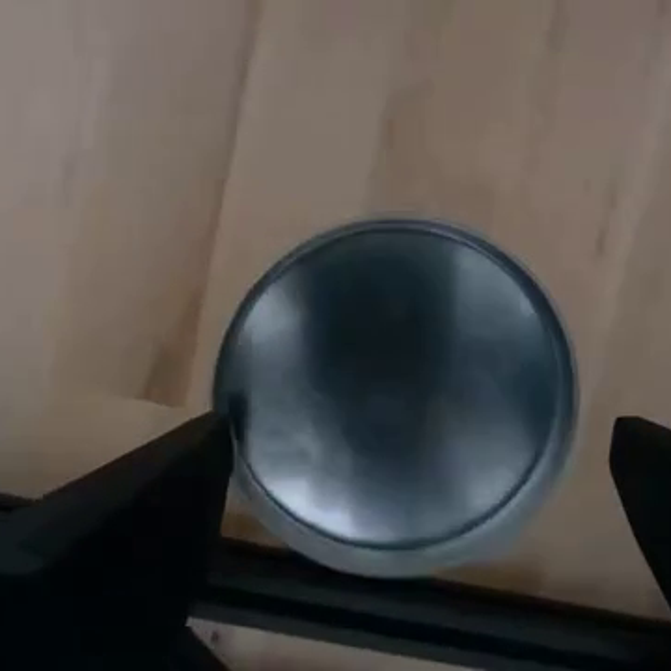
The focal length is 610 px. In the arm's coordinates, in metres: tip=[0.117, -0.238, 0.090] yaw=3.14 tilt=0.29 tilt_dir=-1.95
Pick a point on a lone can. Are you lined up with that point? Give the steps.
Lone can: at (394, 388)
Where the gripper would land: (428, 443)
Offset right in the image: about -0.006 m
Offset up in the image: about 0.010 m
Image right, in the arm's axes = (cos(yaw), sin(yaw)) = (cos(3.14), sin(3.14)) = (-1.000, 0.002)
Image up, in the arm's axes = (-sin(yaw), cos(yaw)) = (-0.002, -1.000)
Move = offset right * image right + offset up * image up = -0.006 * (-1.000, 0.002) + 0.010 * (-0.002, -1.000) = (0.006, -0.010) m
Target = tip + move = (0.117, -0.238) + (0.006, -0.010) = (0.123, -0.248) m
Distance to move = sqrt(0.006^2 + (-0.010)^2) = 0.012 m
Lined up (within 0.02 m)? 0.012 < 0.02, so yes
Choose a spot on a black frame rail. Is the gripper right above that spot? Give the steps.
Black frame rail: at (390, 625)
Where the gripper would land: (428, 443)
Offset right in the image: about 0.004 m
Offset up in the image: about -0.086 m
Image right, in the arm's axes = (cos(yaw), sin(yaw)) = (cos(3.14), sin(3.14)) = (-1.000, 0.002)
Image up, in the arm's axes = (-sin(yaw), cos(yaw)) = (-0.002, -1.000)
Move = offset right * image right + offset up * image up = 0.004 * (-1.000, 0.002) + (-0.086) * (-0.002, -1.000) = (-0.004, 0.086) m
Target = tip + move = (0.117, -0.238) + (-0.004, 0.086) = (0.113, -0.152) m
Distance to move = sqrt((-0.004)^2 + 0.086^2) = 0.086 m
Lined up (within 0.02 m)? 0.086 >= 0.02, so no
